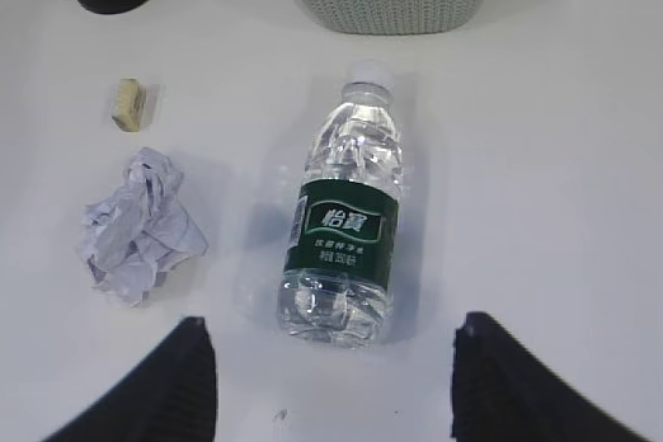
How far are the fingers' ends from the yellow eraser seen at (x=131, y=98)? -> 36.8cm
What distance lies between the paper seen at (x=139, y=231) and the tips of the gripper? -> 27.5cm
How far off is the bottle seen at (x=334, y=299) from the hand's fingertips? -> 20.7cm
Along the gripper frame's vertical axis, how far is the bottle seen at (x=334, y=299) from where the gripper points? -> down by 10.8cm
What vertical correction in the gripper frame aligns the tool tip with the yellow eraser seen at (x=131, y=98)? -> down by 4.3cm
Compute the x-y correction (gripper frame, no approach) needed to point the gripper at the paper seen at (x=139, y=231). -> left by 10.9cm; down by 9.6cm
